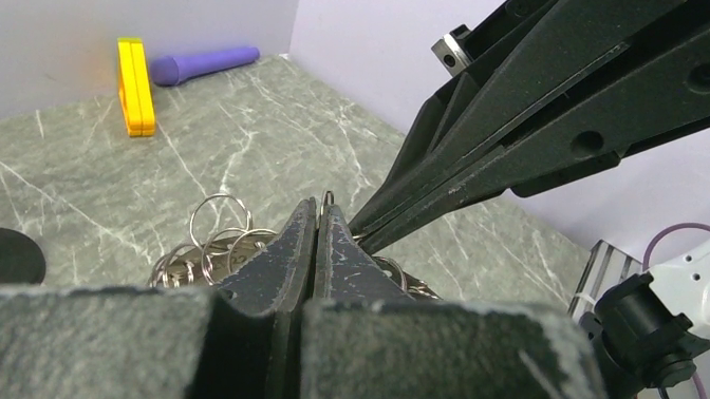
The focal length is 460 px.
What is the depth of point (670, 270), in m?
0.42
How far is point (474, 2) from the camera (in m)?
0.73
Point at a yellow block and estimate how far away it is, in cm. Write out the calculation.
Pixel: (135, 95)
Opposite edges: (125, 38), (142, 135)
Size in the image = √((142 - 125)² + (135 - 38)²) = 98 px
Physical size ≈ 14.4 cm
Depth = focal length × physical size / size in the image = 460 × 14.4 / 98 = 67.6 cm
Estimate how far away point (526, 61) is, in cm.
13.5
